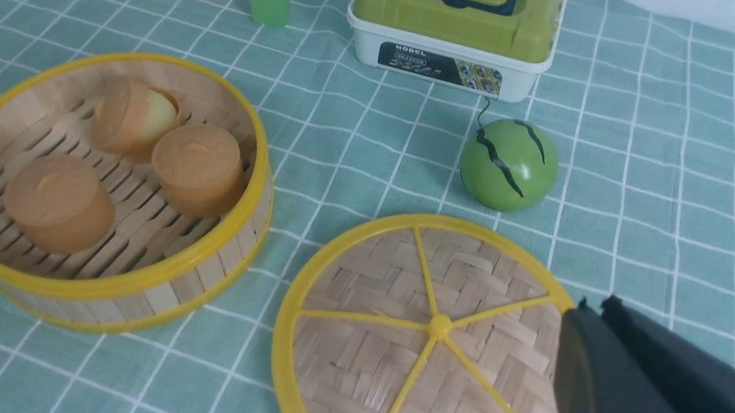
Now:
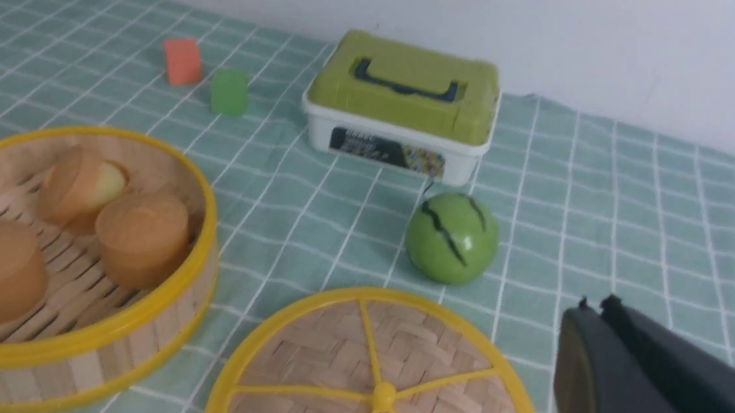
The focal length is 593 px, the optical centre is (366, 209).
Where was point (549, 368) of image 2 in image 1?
[605, 294]
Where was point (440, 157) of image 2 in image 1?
[497, 73]
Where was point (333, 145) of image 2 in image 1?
[381, 60]
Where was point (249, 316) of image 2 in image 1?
[307, 240]
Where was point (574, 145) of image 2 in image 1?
[645, 51]
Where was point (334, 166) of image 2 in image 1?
[383, 82]
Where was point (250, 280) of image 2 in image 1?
[306, 204]
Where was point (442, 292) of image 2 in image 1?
[497, 216]
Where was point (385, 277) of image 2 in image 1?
[440, 201]
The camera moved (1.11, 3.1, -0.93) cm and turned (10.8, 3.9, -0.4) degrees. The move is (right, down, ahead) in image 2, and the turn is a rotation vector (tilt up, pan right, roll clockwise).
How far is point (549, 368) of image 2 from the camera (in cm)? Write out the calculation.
In image 1: (605, 294)
Lens distortion: small
With the camera's turn undone = (605, 294) rotated by (-10.8, -3.9, 0.4) degrees = (568, 411)
Disparity in y = 411 - 368 = 43 px
Pixels from centre = 411 - 209 = 202 px
Depth = (focal length * move down - pixels from centre * move ahead) / disparity = (593 * 3.1 - 202 * (-0.93)) / 43 = (1838.3 - (-187.86)) / 43 = 2026.16 / 43 = 47.1 cm
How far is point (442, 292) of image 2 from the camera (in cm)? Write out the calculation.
In image 1: (497, 216)
Lens distortion: small
With the camera's turn undone = (497, 216) rotated by (-10.8, -3.9, 0.4) degrees = (457, 329)
Disparity in y = 329 - 292 = 37 px
Pixels from centre = 329 - 209 = 120 px
Depth = (focal length * move down - pixels from centre * move ahead) / disparity = (593 * 3.1 - 120 * (-0.93)) / 37 = (1838.3 - (-111.6)) / 37 = 1949.9 / 37 = 52.7 cm
